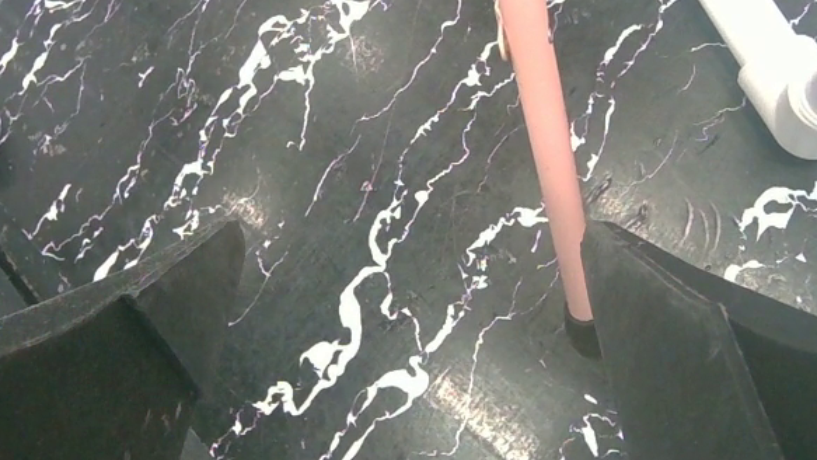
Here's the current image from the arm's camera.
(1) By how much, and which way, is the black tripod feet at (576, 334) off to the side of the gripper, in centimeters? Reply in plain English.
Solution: The left-right offset of the black tripod feet at (576, 334) with respect to the end effector is 7.4 cm to the right.
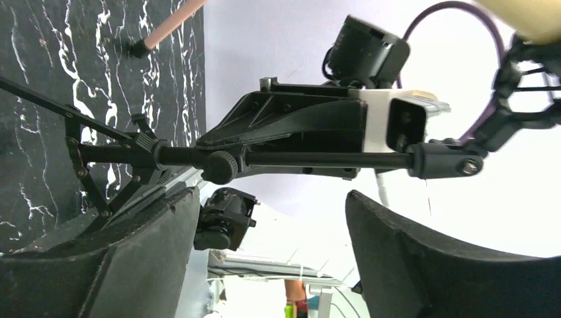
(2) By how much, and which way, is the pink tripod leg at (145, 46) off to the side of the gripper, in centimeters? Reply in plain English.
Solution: The left-right offset of the pink tripod leg at (145, 46) with respect to the end effector is 15.8 cm to the left.
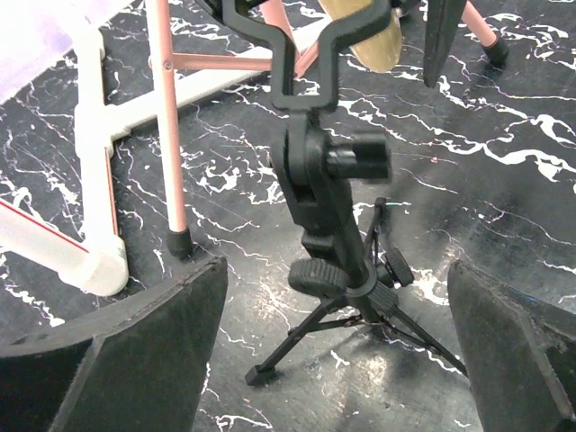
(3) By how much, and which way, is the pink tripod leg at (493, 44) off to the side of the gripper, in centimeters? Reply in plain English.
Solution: The left-right offset of the pink tripod leg at (493, 44) with respect to the end effector is 14.4 cm to the right.
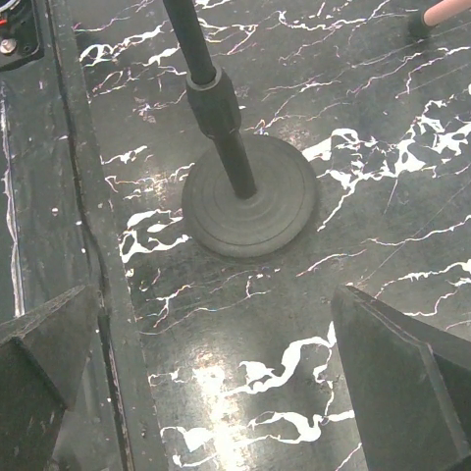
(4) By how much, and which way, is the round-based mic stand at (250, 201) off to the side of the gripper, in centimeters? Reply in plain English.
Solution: The left-right offset of the round-based mic stand at (250, 201) with respect to the end effector is 2.8 cm to the right.
